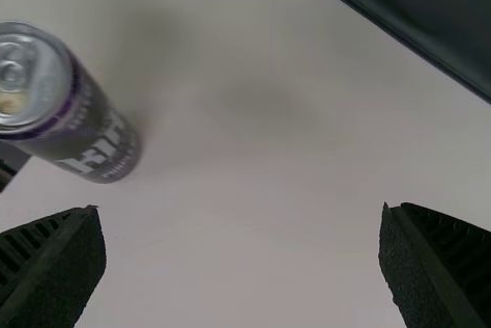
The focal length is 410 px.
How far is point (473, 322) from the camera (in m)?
0.070
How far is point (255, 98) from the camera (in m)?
0.350
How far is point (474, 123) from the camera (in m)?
0.371
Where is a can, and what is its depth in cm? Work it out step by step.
Pixel: (22, 87)
Opposite edges: (24, 151), (72, 53)
Apparent size = sqrt((72 - 24)^2 + (151 - 53)^2) = 109 px
Real size ≈ 5.4 cm
Depth = focal length * real size / apparent size = 410 * 5.4 / 109 = 20.3 cm
